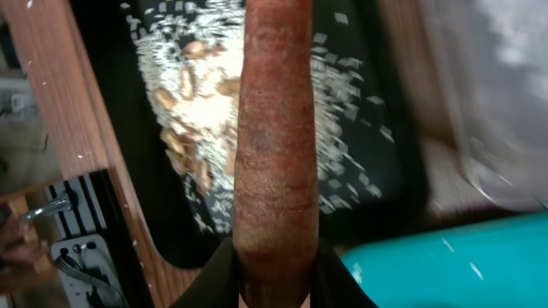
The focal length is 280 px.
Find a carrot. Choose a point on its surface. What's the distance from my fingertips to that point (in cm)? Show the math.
Where the fingertips would meet: pixel (271, 253), depth ≈ 9.5 cm
Carrot: pixel (275, 240), depth ≈ 7.6 cm
Ahead = object depth - fingertip depth = 7.6 - 9.5 = -1.9 cm
Right of the fingertips ≈ 0.1 cm
Down from the fingertips ≈ -1.0 cm
Distance = sqrt(ahead^2 + right^2 + down^2) = sqrt((-1.9)^2 + 0.1^2 + (-1.0)^2) = 2.1 cm
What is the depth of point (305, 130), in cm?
8.4
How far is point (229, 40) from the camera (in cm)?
20.0
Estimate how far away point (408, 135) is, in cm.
17.8
